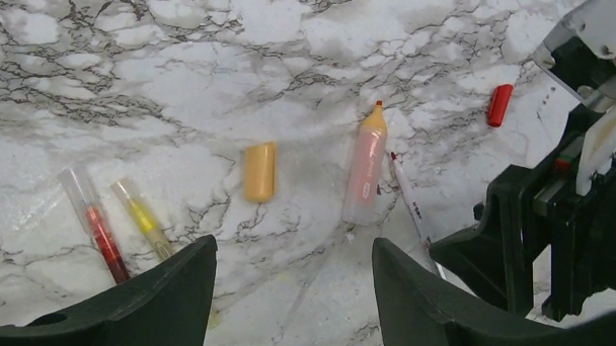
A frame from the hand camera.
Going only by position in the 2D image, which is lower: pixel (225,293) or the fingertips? pixel (225,293)
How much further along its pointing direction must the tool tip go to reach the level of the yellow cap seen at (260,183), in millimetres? about 107 mm
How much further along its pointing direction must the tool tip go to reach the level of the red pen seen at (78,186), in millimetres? about 92 mm
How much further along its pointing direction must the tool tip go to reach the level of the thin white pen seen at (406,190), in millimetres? about 136 mm
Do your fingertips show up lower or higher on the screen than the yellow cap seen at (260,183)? lower
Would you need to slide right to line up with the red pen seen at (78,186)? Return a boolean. false
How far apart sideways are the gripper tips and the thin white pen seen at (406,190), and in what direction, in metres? right: 0.086 m
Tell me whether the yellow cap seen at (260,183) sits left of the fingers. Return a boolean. true
